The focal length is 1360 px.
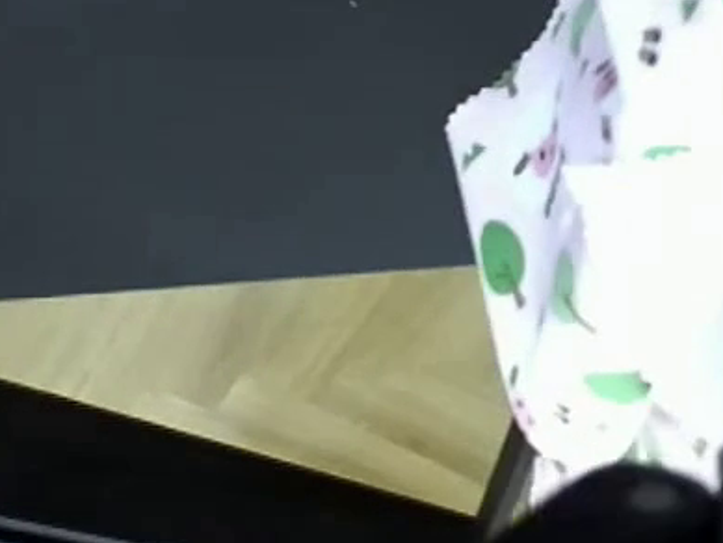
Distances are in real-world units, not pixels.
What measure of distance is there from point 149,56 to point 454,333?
120.3cm

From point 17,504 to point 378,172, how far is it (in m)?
0.192

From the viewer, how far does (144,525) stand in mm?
440

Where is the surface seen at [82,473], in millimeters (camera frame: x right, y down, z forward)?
(-80, 60, 443)

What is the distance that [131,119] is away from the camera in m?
0.563

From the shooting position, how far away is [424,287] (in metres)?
1.668

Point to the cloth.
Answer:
(694, 82)

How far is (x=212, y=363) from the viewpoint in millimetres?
1845

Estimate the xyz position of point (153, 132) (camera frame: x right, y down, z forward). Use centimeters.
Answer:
(-7.7, -5.4, 56.5)

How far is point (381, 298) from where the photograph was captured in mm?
1694

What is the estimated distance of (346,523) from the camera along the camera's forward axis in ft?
1.476

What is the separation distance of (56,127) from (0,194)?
0.048 metres

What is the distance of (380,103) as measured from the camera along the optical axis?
532mm

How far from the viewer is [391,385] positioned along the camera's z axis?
180.8cm
